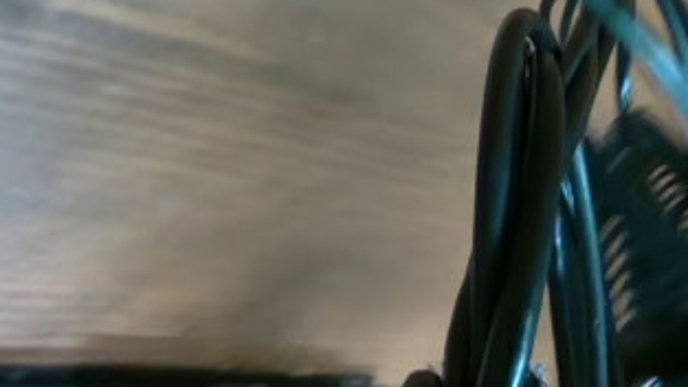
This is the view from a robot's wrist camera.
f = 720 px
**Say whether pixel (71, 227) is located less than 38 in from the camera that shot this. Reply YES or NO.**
YES

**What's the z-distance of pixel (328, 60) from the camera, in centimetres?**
Around 41.4 cm.

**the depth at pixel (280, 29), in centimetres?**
Maybe 38.8 cm.

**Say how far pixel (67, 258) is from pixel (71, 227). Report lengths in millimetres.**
Approximately 19 mm.

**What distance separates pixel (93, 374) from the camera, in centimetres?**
Around 43.7 cm.

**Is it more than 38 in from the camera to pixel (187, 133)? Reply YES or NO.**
NO

